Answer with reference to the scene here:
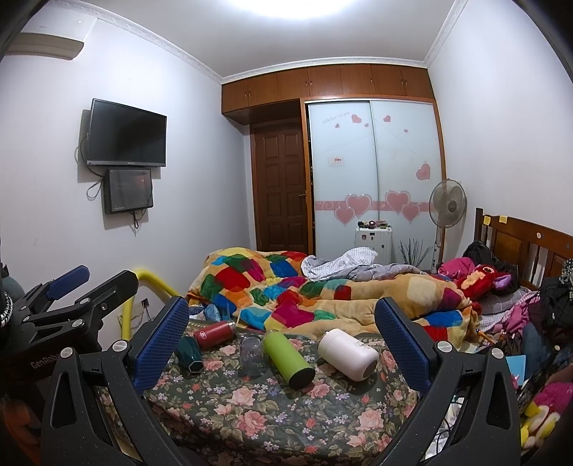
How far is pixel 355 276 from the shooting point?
100.2cm

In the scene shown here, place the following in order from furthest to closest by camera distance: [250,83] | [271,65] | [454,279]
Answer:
[250,83]
[271,65]
[454,279]

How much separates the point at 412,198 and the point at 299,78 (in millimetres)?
1839

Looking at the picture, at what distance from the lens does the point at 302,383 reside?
40.5 cm

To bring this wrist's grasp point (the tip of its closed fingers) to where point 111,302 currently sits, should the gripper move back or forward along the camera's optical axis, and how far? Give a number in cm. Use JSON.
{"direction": "back", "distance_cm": 2.4}

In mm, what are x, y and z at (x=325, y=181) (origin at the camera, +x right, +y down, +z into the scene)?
(494, -596, 2290)

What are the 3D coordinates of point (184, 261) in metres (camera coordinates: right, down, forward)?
(-0.880, 0.223, 1.908)

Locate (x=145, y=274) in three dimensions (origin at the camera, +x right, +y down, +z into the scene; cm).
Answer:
(-97.9, 27.3, 139.3)

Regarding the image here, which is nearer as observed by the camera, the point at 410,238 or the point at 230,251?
the point at 230,251

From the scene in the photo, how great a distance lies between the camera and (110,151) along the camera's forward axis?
1.018m

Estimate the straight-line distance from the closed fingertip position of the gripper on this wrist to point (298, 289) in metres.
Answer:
0.979

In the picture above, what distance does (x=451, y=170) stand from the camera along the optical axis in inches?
66.64

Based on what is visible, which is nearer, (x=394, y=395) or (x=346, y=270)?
(x=394, y=395)

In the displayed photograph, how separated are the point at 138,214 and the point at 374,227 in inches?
79.57

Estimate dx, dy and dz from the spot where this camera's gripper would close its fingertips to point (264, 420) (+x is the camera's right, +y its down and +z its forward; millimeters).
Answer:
(-30, 326, 198)

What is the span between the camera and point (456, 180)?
5.270ft

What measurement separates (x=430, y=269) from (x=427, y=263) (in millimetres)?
79

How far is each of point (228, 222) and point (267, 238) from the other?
29.00 inches

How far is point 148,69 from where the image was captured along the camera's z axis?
1.198 meters

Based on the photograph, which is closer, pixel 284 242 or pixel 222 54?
pixel 222 54

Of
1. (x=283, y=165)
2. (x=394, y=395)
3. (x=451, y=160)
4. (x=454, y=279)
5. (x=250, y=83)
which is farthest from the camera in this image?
(x=283, y=165)

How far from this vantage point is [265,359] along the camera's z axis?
47.1 centimetres

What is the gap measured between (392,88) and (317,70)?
34.40 inches

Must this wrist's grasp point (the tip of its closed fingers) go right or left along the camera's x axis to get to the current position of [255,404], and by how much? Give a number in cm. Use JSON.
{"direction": "left", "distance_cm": 5.2}

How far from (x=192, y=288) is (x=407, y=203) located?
2.143 m

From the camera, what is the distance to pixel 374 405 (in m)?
0.325

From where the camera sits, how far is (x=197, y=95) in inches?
75.27
